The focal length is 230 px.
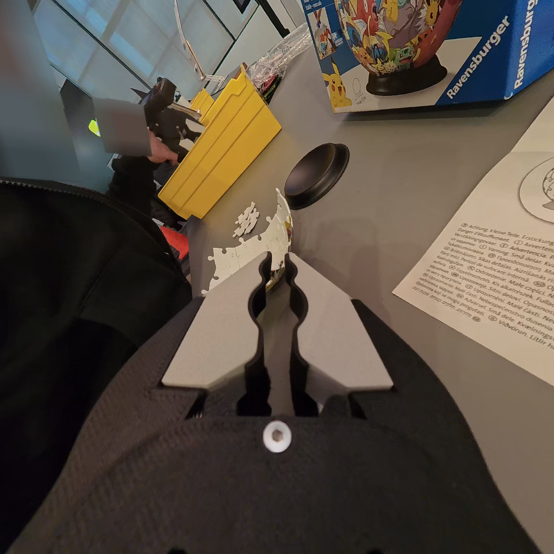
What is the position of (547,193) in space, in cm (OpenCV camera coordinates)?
(13.1, -4.0, 11.2)

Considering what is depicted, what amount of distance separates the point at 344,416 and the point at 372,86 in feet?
0.88

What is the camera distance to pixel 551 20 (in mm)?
120

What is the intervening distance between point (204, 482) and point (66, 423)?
243 mm

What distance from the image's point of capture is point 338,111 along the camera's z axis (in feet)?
0.90

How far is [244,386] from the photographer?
7.1 cm

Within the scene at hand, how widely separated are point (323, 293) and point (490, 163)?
0.14 meters

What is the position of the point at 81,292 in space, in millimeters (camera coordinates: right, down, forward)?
(-194, 16, 230)

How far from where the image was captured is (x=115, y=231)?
28.0cm

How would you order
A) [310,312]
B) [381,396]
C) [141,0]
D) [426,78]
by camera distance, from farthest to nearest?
1. [141,0]
2. [426,78]
3. [310,312]
4. [381,396]

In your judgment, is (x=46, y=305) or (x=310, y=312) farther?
(x=46, y=305)

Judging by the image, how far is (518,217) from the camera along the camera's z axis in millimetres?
117

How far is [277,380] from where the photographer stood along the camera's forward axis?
177 millimetres

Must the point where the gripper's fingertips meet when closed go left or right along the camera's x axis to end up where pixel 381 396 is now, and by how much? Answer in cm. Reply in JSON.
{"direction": "right", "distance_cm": 2.7}

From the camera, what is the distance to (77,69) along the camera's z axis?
141.05 inches

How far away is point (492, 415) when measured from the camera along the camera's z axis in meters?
0.09

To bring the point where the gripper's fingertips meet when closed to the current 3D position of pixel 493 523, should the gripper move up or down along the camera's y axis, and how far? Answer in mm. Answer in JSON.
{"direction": "down", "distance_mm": 59}

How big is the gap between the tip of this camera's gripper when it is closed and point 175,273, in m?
0.26

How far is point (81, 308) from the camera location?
0.737 feet

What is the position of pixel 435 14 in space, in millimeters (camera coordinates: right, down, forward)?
(96, -159, 141)

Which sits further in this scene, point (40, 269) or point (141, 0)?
point (141, 0)

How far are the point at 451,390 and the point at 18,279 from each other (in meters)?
0.32

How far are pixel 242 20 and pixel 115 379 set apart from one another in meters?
5.48

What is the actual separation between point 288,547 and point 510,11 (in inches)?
8.69

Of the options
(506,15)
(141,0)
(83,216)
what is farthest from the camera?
(141,0)

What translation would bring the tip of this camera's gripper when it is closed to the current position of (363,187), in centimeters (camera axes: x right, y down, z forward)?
(7.7, -6.6, 5.7)
